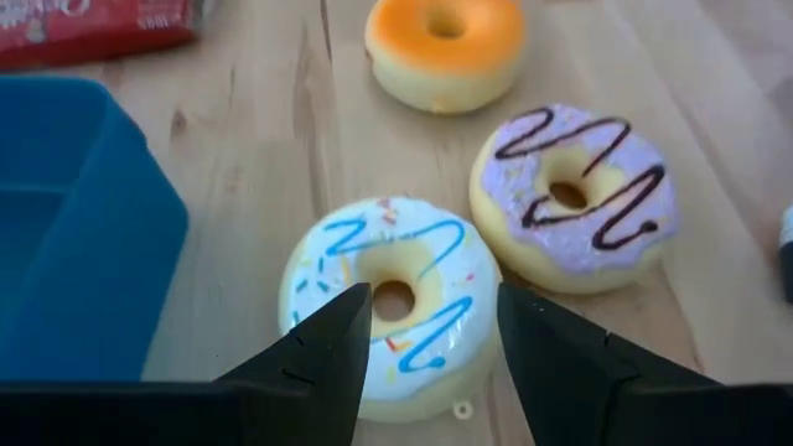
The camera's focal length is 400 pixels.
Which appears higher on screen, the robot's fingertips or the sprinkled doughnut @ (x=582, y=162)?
In the picture, the sprinkled doughnut @ (x=582, y=162) appears higher than the robot's fingertips.
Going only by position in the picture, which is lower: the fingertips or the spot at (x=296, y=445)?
The spot at (x=296, y=445) is lower in the picture.
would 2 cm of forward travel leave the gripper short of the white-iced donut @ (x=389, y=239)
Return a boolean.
True
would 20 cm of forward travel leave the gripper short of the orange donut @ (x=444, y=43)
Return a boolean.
False
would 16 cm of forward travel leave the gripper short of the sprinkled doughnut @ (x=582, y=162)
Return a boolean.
False
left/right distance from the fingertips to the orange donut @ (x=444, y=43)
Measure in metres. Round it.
About 0.01 m right.
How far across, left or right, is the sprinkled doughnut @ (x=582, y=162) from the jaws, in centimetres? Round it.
6 cm right, more or less.
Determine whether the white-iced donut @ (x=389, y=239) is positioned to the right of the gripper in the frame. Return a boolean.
False
